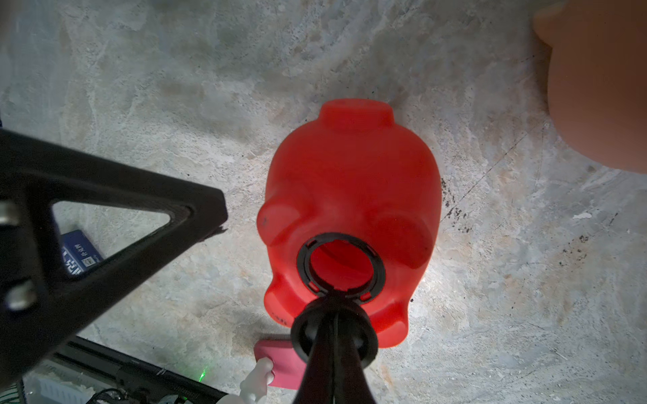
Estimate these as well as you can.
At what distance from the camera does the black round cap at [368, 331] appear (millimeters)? The black round cap at [368, 331] sits about 84 millimeters away.
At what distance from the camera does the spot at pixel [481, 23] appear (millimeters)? The spot at pixel [481, 23] sits about 160 millimeters away.
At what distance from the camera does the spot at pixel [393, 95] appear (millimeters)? The spot at pixel [393, 95] sits about 178 millimeters away.
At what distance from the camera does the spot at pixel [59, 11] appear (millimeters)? The spot at pixel [59, 11] sits about 218 millimeters away.
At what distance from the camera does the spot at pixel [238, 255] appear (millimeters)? The spot at pixel [238, 255] sits about 230 millimeters away.
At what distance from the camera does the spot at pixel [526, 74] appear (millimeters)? The spot at pixel [526, 74] sits about 161 millimeters away.
